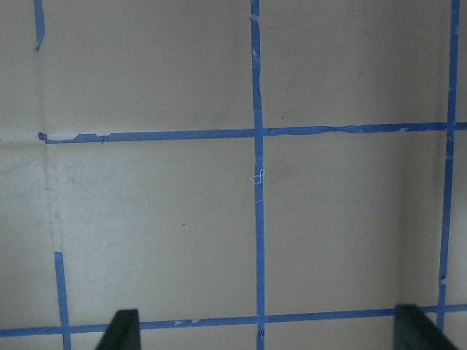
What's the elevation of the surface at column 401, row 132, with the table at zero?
0 millimetres
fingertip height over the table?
349 millimetres
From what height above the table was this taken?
498 millimetres
